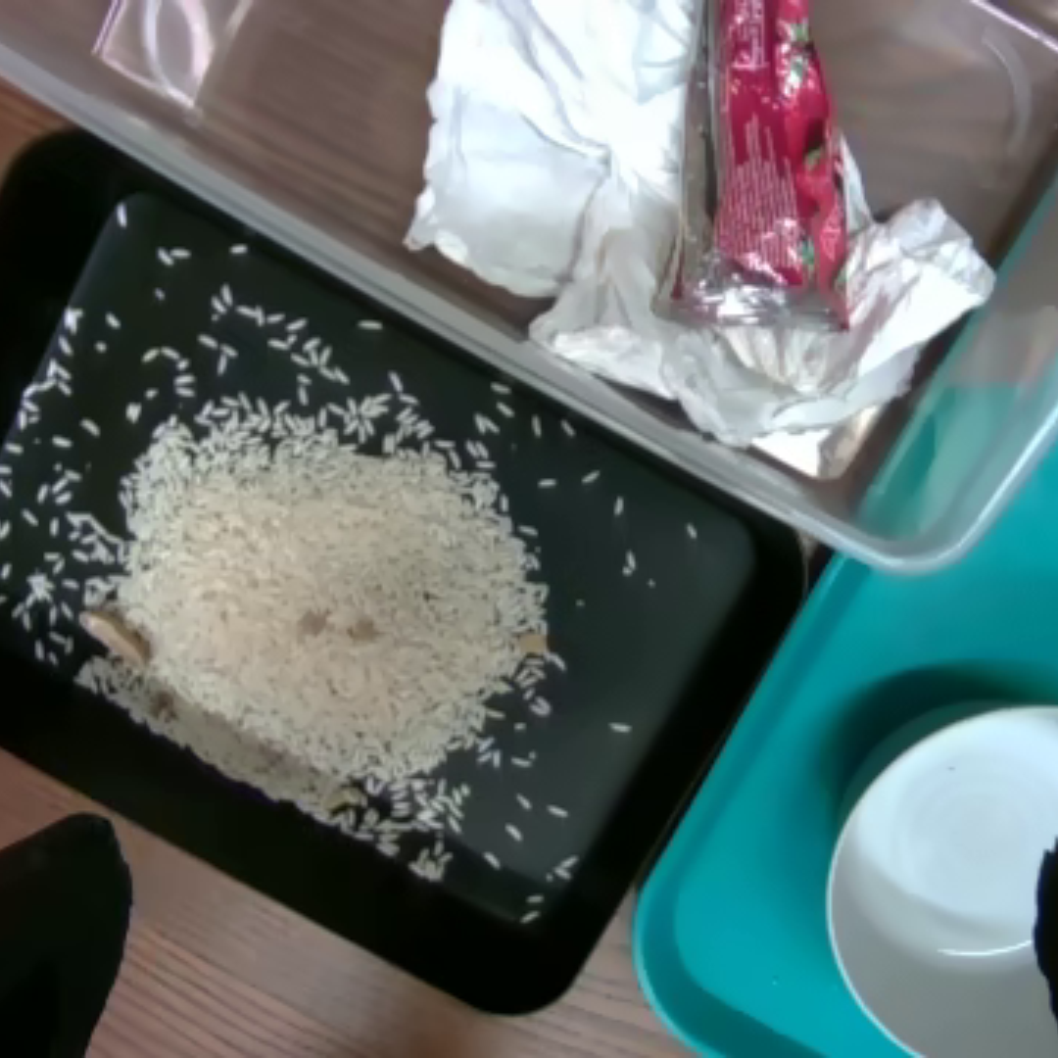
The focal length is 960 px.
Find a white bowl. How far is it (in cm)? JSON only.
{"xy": [1033, 774], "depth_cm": 32.2}
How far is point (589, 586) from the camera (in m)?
0.324
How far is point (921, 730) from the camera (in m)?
0.316
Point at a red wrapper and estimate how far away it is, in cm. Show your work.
Position in the image: (756, 263)
Edge pixels: (686, 164), (841, 164)
Size in pixels = 841 − 686 = 155 px
Actual size ≈ 4.3 cm
Distance = focal length × actual size ÷ size in pixels = 960 × 4.3 ÷ 155 = 26.6 cm
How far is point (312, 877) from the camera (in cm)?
33.1
